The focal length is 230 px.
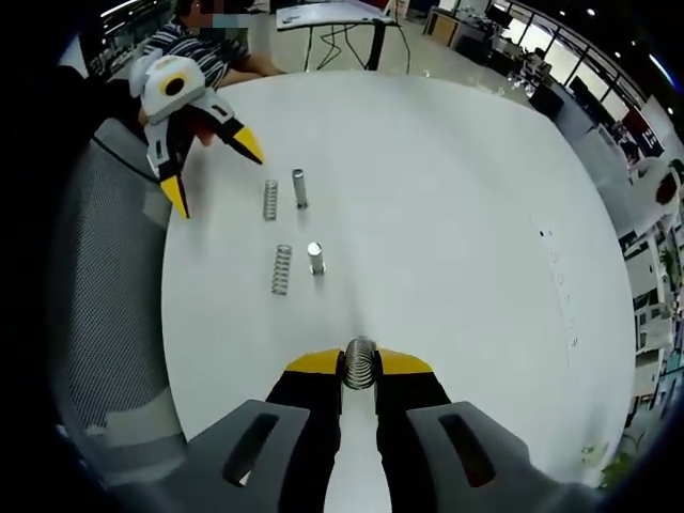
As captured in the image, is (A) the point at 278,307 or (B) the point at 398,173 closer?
(A) the point at 278,307

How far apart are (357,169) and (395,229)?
4.04 inches

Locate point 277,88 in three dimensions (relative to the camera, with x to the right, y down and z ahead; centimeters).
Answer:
(-15.9, -35.8, 37.7)

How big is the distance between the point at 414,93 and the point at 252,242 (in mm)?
465

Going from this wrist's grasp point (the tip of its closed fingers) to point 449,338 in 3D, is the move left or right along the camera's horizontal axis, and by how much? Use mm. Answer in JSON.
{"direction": "right", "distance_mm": 106}

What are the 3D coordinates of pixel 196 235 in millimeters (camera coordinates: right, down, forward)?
(-198, -22, 241)

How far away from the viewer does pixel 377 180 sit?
293 millimetres

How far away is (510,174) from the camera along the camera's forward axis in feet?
1.12

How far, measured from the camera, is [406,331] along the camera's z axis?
222 millimetres

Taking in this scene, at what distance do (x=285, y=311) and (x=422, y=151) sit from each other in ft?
1.02

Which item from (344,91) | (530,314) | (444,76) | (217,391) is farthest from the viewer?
(444,76)

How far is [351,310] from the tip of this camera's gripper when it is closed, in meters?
0.10

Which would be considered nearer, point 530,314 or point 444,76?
point 530,314

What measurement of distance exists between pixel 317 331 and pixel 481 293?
0.656ft

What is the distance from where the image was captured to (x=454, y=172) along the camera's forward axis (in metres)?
0.32

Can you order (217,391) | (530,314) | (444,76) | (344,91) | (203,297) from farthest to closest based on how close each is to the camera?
1. (444,76)
2. (344,91)
3. (530,314)
4. (203,297)
5. (217,391)

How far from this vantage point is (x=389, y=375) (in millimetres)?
80

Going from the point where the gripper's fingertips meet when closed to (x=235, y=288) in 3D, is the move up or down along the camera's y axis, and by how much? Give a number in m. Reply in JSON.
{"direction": "up", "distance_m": 0.024}

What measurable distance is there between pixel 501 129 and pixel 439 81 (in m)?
0.22

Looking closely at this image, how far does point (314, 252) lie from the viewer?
0.611 ft

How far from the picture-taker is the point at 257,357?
0.20m

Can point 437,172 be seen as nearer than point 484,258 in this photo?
No

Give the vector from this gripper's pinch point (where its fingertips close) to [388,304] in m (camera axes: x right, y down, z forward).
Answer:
(0.036, -0.008, 0.106)

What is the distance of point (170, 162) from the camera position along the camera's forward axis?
16.7 cm

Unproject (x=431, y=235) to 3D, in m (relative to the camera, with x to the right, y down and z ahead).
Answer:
(0.100, -0.022, 0.269)

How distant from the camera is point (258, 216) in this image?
258mm

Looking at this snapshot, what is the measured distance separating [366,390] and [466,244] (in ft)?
0.71
